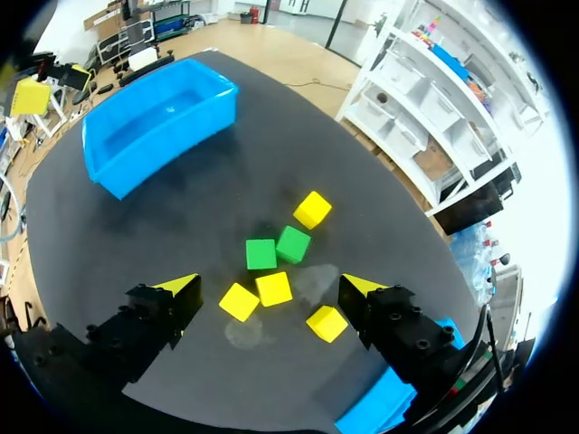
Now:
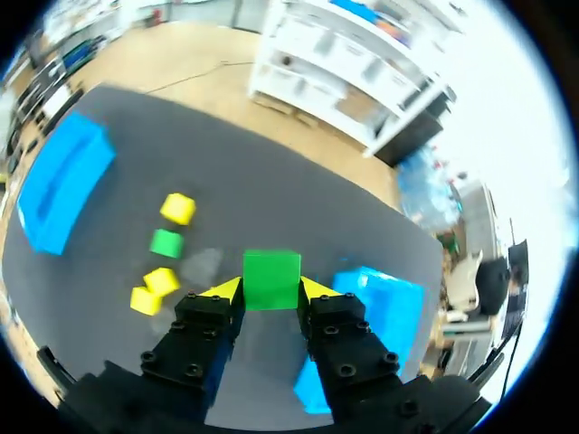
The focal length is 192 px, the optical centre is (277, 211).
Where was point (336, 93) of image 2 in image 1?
[417, 143]
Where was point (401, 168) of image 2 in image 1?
[453, 238]
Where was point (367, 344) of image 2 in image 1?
on the gripper
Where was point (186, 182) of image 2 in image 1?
[319, 185]
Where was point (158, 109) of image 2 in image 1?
[288, 98]
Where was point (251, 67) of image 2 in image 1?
[344, 93]
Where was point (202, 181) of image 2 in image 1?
[334, 190]
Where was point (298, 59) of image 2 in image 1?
[391, 98]
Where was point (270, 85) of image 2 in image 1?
[359, 116]
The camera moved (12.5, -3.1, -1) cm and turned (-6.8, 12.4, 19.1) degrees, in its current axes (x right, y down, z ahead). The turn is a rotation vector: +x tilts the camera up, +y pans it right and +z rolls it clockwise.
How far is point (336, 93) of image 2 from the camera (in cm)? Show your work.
Same point in image 1: (417, 143)
Lens distortion: too large to triangulate
Depth ≈ 111.4 cm
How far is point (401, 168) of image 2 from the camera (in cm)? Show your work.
Same point in image 1: (453, 238)
Lens distortion: too large to triangulate
Depth ≈ 152.4 cm
